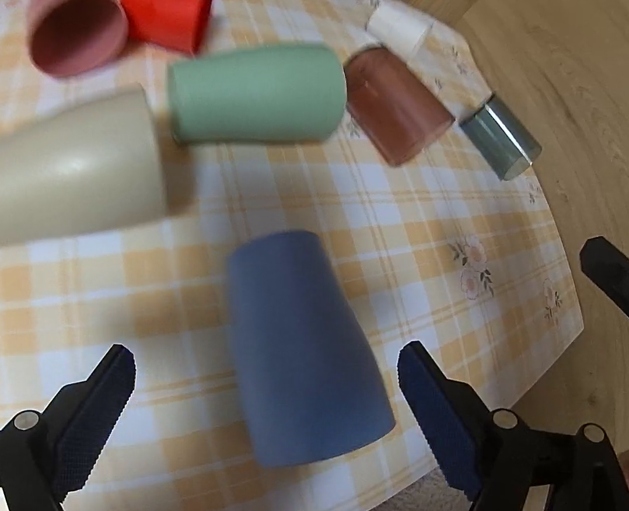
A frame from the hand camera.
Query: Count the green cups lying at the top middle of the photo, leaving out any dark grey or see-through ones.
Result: One green cup
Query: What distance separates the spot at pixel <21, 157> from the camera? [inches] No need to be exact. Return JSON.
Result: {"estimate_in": 4}
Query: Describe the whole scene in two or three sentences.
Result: Several cups in different colours, including blue, green, cream, brown and red, lie on a table covered with a yellow and white checked cloth with small floral prints. Black gripper fingers reach in from the lower left and right, on either side of the blue cup. A wood-look floor is visible beyond the edge of the table.
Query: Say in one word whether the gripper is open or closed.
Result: Open
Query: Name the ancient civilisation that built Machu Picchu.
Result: The Inca
